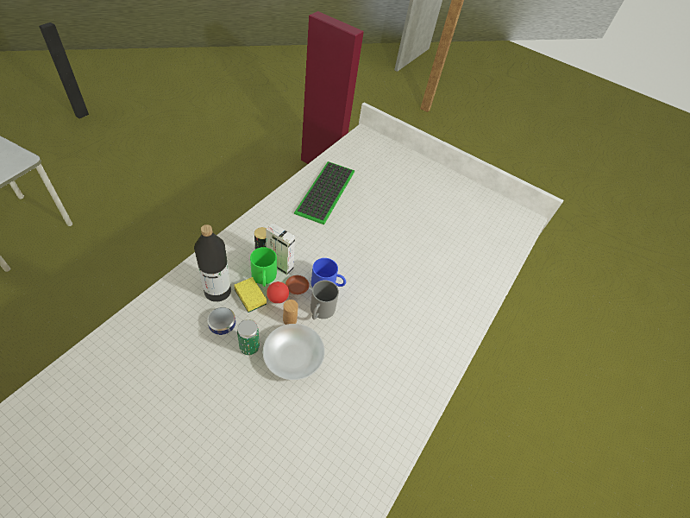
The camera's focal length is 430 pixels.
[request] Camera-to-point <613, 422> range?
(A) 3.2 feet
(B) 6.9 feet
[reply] (B) 6.9 feet
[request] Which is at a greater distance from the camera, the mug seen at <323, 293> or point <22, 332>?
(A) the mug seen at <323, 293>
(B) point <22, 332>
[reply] (B) point <22, 332>
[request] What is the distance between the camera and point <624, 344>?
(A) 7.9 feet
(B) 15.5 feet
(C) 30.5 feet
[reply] (A) 7.9 feet
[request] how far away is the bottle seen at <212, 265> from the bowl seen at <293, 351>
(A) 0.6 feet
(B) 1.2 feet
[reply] (B) 1.2 feet
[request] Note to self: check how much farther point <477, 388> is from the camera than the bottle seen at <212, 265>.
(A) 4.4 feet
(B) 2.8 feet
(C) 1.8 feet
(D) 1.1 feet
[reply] (B) 2.8 feet
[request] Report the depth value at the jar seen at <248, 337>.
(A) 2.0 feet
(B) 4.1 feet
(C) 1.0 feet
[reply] (B) 4.1 feet
